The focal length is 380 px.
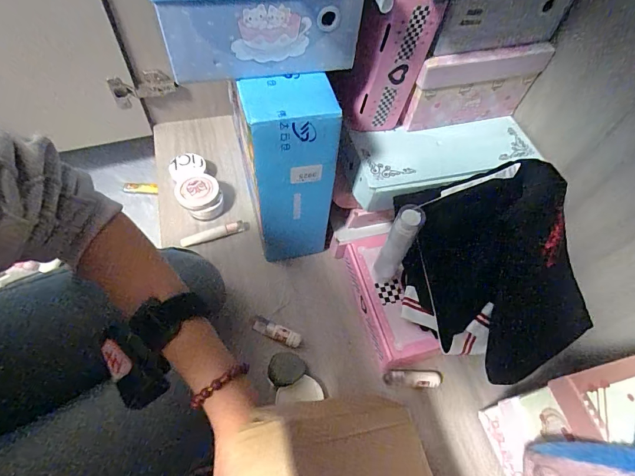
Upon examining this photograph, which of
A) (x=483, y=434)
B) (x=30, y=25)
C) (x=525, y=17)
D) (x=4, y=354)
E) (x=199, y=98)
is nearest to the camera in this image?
(x=4, y=354)

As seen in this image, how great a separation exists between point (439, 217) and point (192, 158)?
17.45 inches

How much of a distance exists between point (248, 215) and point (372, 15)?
0.38 meters

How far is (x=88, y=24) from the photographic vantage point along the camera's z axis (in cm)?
57.8

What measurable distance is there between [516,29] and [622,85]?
145 millimetres

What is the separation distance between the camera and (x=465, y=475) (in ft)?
1.64

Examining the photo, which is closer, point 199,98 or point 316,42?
point 316,42

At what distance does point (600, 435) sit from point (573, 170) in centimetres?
34.3

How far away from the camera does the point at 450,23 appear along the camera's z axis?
16.84 inches

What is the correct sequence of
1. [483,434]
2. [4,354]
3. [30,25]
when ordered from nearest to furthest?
[4,354] → [483,434] → [30,25]

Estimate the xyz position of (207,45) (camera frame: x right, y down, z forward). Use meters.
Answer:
(-0.109, -0.191, 0.373)

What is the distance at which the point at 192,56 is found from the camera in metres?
0.38

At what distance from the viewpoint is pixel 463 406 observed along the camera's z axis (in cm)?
52.0

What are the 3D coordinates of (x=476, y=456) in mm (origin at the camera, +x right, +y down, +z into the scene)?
(211, 291, 501)

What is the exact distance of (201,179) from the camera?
0.64 metres

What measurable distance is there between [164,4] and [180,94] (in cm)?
41.4

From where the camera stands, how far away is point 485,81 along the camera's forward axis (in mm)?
500

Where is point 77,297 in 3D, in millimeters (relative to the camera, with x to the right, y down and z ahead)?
(-265, 65, 416)

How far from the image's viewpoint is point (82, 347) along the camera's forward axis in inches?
15.99

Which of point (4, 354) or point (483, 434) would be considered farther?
point (483, 434)

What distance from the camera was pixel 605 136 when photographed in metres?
0.46

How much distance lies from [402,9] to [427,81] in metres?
0.11

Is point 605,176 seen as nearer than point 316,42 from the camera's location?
No
